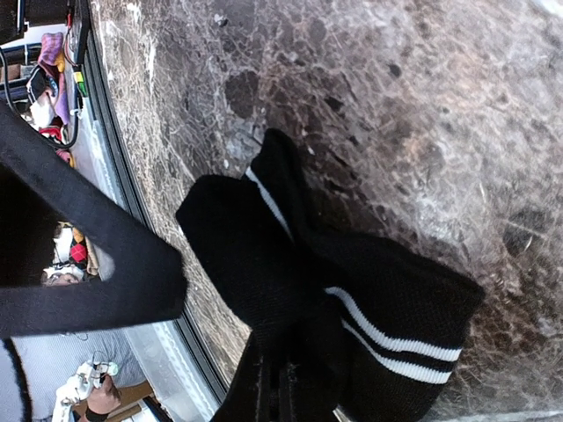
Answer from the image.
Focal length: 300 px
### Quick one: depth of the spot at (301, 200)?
7.8 centimeters

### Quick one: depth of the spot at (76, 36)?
24.6 centimeters

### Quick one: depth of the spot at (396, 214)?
6.3 centimeters

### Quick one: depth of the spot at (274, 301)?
7.0 centimeters

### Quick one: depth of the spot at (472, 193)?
4.9 centimeters

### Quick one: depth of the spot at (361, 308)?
7.0 centimeters

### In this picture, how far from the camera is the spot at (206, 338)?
17.4 centimeters

